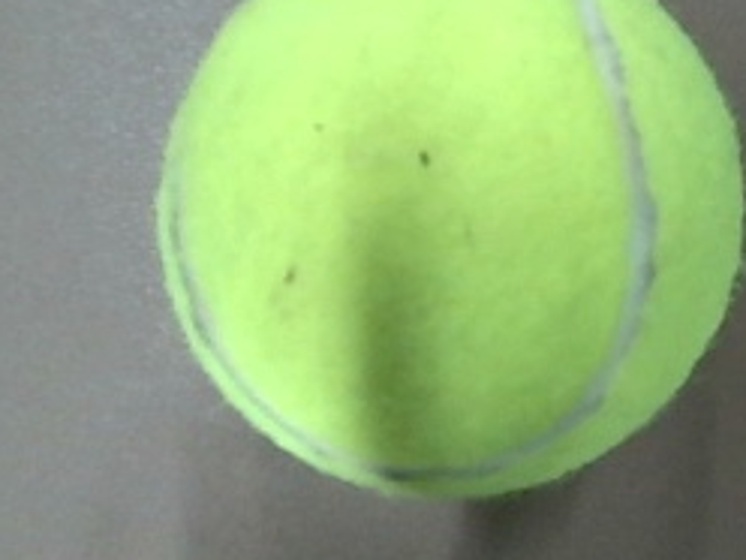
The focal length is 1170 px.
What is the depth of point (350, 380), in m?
0.11
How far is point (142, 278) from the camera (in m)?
0.17
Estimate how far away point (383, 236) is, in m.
0.11
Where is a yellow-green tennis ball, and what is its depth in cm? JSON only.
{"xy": [452, 191], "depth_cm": 10.6}
